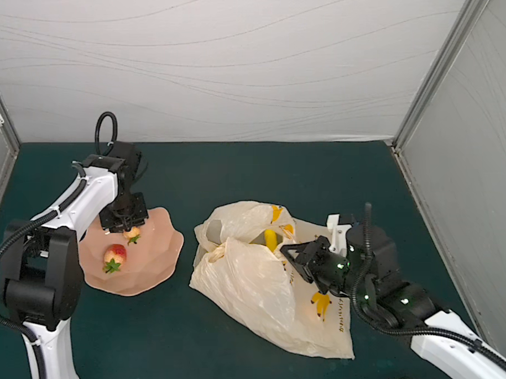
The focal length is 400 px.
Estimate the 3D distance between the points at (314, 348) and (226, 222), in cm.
31.9
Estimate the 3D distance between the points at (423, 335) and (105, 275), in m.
0.642
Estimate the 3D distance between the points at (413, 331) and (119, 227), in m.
0.564
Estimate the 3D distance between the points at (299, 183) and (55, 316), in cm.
81.5
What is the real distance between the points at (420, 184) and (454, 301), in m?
0.389
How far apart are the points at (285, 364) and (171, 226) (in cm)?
39.4
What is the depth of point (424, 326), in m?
0.542
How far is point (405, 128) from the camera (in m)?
1.222
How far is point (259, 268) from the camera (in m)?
0.780
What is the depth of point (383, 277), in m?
0.600
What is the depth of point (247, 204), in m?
0.957
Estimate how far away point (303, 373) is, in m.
0.830
